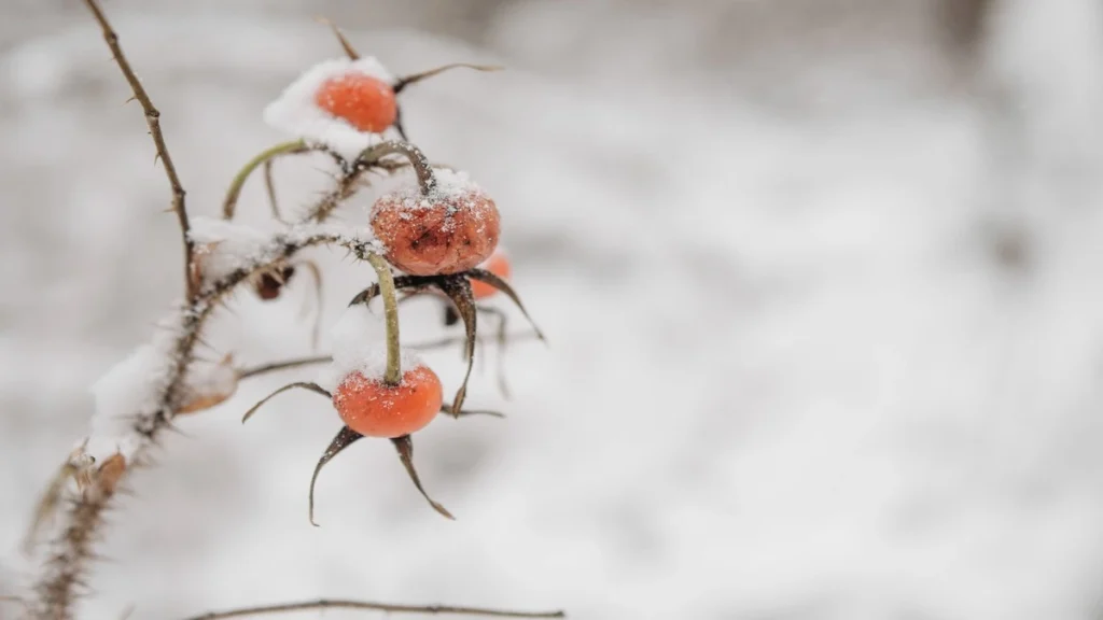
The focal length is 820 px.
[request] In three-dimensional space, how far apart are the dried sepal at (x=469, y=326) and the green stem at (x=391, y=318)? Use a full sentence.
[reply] The real-world distance between the dried sepal at (x=469, y=326) and the green stem at (x=391, y=318) is approximately 0.5 in.
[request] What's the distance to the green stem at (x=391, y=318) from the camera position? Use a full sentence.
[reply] From the lens, the green stem at (x=391, y=318) is about 4.7 in away.
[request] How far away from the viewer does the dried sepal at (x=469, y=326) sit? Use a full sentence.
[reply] The range from the camera to the dried sepal at (x=469, y=326) is 4.9 in.
